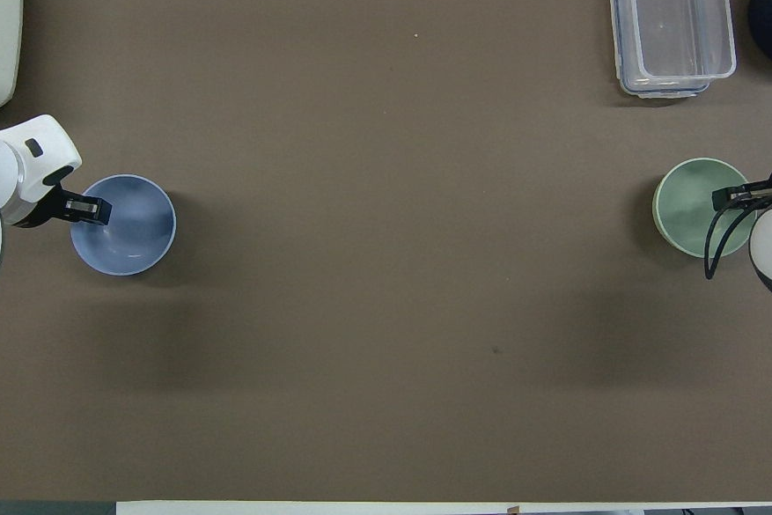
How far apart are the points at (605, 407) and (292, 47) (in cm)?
67.2
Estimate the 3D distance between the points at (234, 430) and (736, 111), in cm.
84.2
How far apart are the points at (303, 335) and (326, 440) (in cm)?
14.3
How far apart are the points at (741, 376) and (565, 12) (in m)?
0.569
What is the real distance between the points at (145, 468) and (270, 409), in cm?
18.4
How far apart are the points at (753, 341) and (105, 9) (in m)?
1.042
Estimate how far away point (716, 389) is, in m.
0.828
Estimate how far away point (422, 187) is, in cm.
85.9
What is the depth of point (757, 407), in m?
0.821
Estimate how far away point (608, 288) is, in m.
0.842
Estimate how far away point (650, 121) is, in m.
0.873
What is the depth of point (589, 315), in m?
0.841
